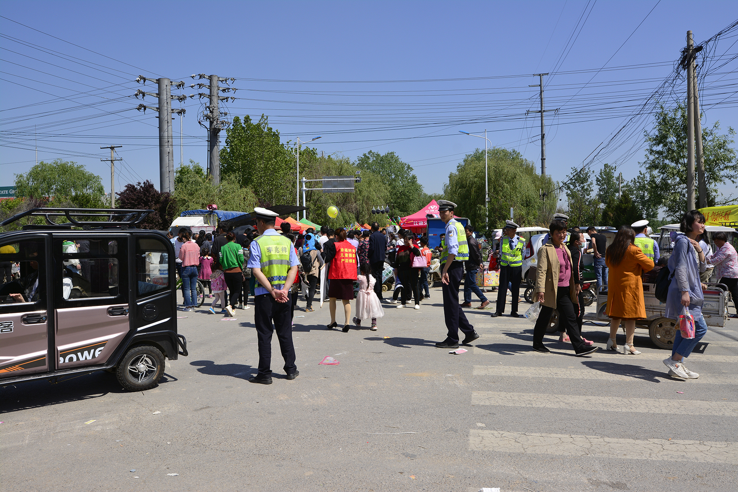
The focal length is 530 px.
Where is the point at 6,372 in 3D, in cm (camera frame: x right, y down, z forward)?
(-338, 118, 495)

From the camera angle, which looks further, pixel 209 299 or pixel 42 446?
pixel 209 299

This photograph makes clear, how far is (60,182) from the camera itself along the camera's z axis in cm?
7369

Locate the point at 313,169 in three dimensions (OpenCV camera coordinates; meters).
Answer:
(-5.65, -7.77, 54.09)

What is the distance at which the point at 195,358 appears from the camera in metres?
7.54

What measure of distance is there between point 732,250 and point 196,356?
10756 millimetres

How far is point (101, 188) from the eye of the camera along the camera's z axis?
77312 millimetres

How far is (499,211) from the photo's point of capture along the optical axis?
39.7 m

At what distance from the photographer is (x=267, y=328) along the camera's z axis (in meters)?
6.19

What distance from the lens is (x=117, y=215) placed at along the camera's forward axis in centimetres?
621

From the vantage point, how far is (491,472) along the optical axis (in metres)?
3.81

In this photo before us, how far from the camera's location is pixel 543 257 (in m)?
7.52

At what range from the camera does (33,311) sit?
5.09 meters

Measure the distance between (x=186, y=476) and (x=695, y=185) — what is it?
2730cm

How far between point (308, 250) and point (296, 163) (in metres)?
38.3

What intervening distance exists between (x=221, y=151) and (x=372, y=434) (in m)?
40.4

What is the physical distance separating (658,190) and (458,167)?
32.6 meters

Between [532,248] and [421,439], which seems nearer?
[421,439]

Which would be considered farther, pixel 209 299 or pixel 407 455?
pixel 209 299

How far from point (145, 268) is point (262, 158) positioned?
36625 mm

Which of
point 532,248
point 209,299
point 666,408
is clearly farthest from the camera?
point 209,299

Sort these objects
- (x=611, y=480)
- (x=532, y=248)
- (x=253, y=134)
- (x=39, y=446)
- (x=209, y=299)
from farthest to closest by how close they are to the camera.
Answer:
1. (x=253, y=134)
2. (x=209, y=299)
3. (x=532, y=248)
4. (x=39, y=446)
5. (x=611, y=480)

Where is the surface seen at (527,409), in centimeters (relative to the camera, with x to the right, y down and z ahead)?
(157, 161, 524)
